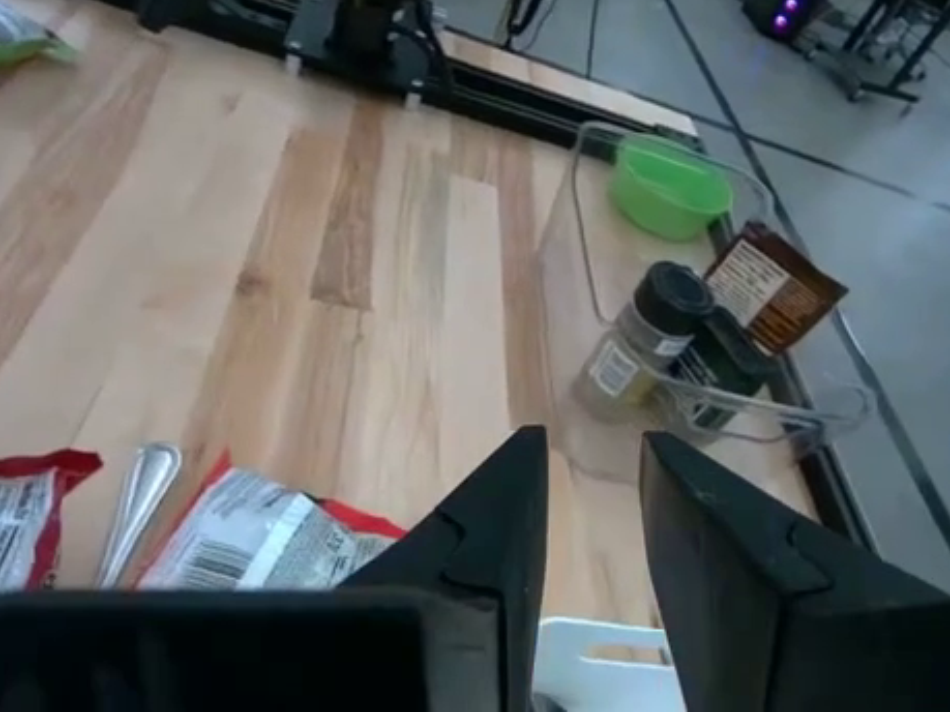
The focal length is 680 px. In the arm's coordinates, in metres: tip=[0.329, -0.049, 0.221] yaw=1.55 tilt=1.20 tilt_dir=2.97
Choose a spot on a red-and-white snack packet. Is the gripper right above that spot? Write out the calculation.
Red-and-white snack packet: at (259, 537)
Spot straight below the gripper: below the image
Gap right in the image ≈ -0.056 m
Gap up in the image ≈ 0.077 m
Image right, in the arm's axes = (cos(yaw), sin(yaw)) = (cos(1.55), sin(1.55)) = (0.021, 1.000)
Image up, in the arm's axes = (-sin(yaw), cos(yaw)) = (-1.000, 0.021)
Move = gap right × image right + gap up × image up = -0.056 × (0.021, 1.000) + 0.077 × (-1.000, 0.021) = (-0.078, -0.054) m
New position = tip + move = (0.329, -0.049) + (-0.078, -0.054) = (0.251, -0.103) m
Length of the move = √((-0.078)² + (-0.054)²) = 0.095 m
Lined up (within 0.02 m)? 0.095 ≥ 0.02, so no
